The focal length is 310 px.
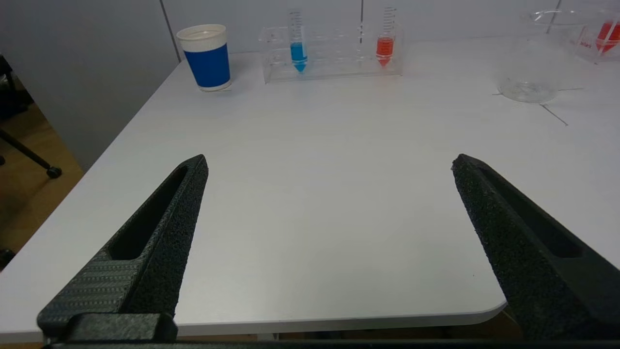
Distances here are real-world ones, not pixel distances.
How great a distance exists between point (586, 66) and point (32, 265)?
2.586ft

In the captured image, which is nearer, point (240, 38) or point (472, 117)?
point (472, 117)

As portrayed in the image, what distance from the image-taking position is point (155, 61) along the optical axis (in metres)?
0.73

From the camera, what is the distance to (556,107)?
41.9 cm

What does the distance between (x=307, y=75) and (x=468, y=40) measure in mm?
373

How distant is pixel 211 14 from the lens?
648 millimetres

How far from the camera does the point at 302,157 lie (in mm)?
370

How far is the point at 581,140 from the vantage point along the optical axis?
0.36 m

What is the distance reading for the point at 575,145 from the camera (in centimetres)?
35.2

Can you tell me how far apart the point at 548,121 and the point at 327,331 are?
381mm

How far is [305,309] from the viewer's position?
22.7 cm

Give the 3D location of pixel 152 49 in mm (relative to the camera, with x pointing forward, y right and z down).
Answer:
(711, -353, -281)

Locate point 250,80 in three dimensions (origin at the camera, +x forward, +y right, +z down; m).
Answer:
(0.565, -0.103, -0.165)

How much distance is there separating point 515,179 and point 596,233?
0.08 m

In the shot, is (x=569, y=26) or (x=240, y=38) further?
(x=240, y=38)

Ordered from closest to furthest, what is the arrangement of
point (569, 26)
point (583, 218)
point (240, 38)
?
point (583, 218) < point (569, 26) < point (240, 38)

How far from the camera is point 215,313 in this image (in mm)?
229

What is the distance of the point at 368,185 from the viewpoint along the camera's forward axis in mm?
325

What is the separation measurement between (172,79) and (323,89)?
301 mm

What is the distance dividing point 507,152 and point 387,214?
0.569 ft

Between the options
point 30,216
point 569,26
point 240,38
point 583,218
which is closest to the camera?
point 583,218

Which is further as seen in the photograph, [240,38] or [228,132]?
[240,38]

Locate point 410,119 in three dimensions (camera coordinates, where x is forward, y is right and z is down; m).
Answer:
(0.419, 0.139, -0.071)
